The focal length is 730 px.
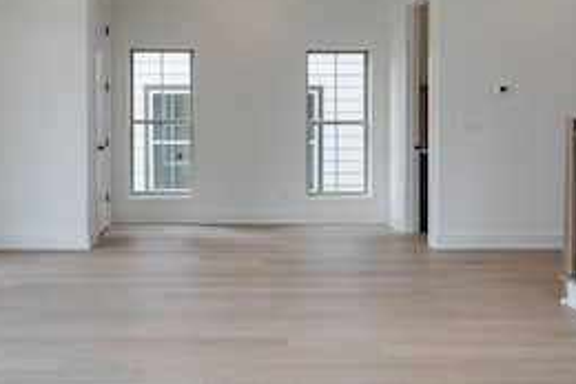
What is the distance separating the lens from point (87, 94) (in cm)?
661

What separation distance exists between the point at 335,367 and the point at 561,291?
2.45 metres

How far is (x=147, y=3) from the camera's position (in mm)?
8526

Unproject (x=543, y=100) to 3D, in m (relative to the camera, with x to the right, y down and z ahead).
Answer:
(2.39, -0.87, 7.26)

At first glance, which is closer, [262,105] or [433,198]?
[433,198]

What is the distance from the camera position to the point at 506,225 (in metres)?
7.26

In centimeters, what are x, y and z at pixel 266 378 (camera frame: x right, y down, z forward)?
(-10, 81, 319)

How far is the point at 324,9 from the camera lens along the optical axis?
8.83 m

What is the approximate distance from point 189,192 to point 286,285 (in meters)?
3.79

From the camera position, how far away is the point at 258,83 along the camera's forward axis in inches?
346

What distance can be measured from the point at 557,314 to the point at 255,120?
4925 mm

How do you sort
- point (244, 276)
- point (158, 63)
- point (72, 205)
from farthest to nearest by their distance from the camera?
point (158, 63), point (72, 205), point (244, 276)

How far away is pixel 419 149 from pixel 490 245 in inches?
58.5

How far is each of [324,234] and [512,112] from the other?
229 centimetres

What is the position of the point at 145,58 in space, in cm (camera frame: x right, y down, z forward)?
(-175, -162, 865)

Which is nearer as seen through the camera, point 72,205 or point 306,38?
point 72,205

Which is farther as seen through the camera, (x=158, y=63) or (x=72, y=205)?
(x=158, y=63)

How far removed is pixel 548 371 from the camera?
345 cm

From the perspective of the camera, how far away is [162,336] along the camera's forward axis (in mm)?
3821

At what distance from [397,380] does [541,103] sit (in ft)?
15.6

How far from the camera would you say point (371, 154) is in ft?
29.9

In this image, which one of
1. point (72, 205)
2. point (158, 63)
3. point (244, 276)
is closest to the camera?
point (244, 276)

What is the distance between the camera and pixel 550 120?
7.28 metres
